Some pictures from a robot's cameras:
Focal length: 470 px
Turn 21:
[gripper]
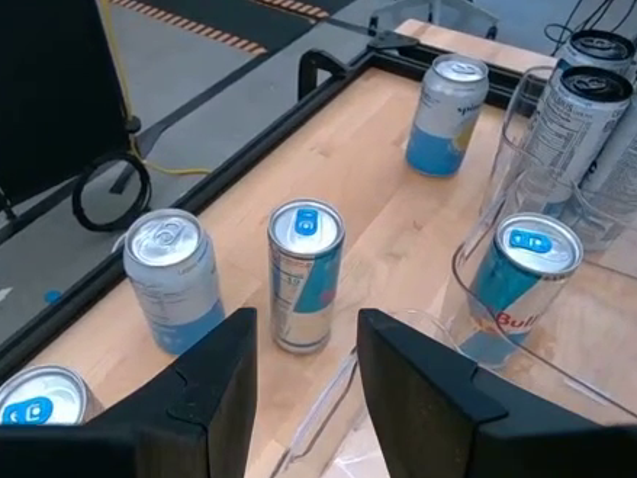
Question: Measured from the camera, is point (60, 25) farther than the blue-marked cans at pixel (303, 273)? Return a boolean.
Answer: True

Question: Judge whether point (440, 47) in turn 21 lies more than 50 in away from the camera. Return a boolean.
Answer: False

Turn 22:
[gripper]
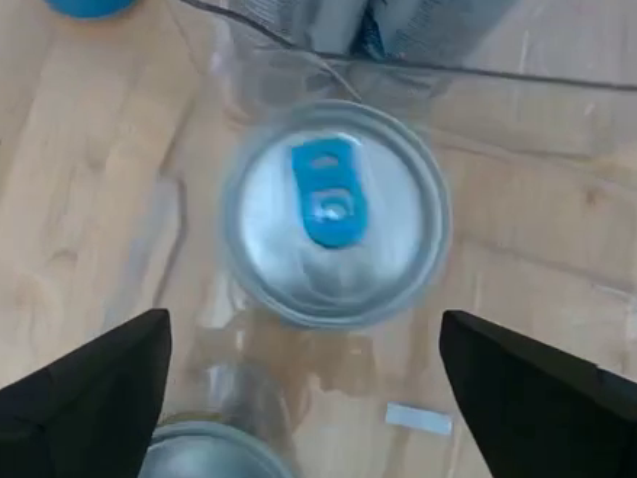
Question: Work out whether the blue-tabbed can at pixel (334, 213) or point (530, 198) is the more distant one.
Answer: Point (530, 198), by depth.

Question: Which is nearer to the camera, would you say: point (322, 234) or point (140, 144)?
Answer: Point (322, 234) is closer.

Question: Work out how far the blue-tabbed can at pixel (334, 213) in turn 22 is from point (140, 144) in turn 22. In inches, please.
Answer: ~7.0 in

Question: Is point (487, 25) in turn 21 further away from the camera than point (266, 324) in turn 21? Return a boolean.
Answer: True

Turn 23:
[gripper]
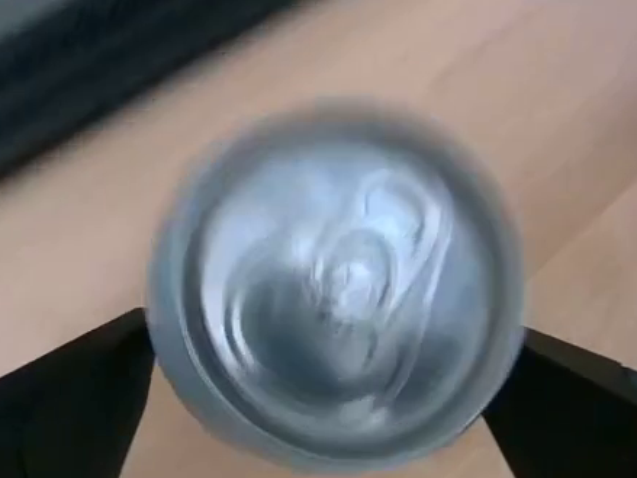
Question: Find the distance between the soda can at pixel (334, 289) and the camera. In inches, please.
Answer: Somewhere near 2.8 in.

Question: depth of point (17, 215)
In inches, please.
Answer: 6.7 in, roughly.

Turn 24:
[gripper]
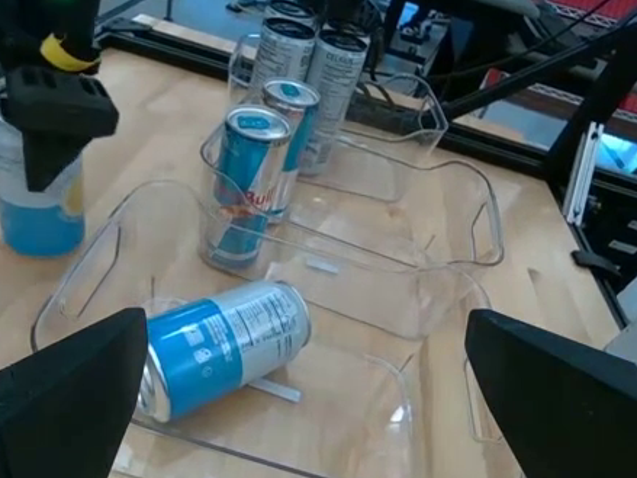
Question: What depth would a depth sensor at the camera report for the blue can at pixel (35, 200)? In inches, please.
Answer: Depth: 13.0 in.

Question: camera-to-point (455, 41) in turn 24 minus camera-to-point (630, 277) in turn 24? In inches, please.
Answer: Point (455, 41) in turn 24 is 20.6 in farther back.

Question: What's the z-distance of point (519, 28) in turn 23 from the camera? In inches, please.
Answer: About 9.7 in from the camera.

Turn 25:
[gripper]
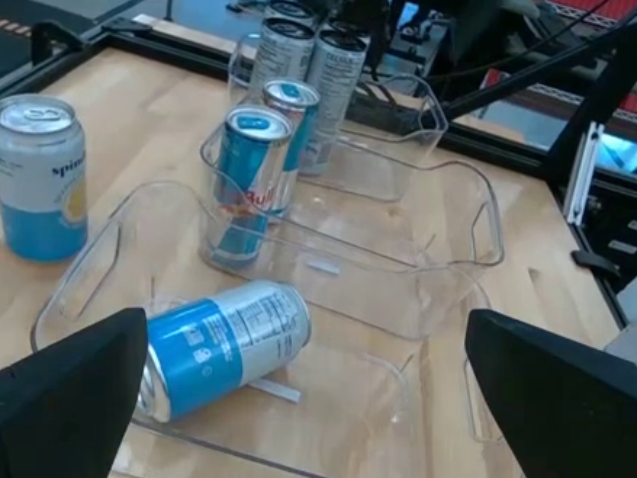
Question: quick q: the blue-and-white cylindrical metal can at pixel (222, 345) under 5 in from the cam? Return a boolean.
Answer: False

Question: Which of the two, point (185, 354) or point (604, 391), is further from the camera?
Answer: That would be point (185, 354).

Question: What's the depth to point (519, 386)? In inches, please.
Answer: It's 3.6 in away.

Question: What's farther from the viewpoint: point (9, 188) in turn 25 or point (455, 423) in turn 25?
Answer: Point (455, 423) in turn 25 is more distant.

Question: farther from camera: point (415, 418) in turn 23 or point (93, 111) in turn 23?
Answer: Point (93, 111) in turn 23, by depth.

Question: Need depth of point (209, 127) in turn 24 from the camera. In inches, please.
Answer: Maybe 24.1 in.

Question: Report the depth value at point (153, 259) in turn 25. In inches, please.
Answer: Roughly 16.2 in from the viewpoint.

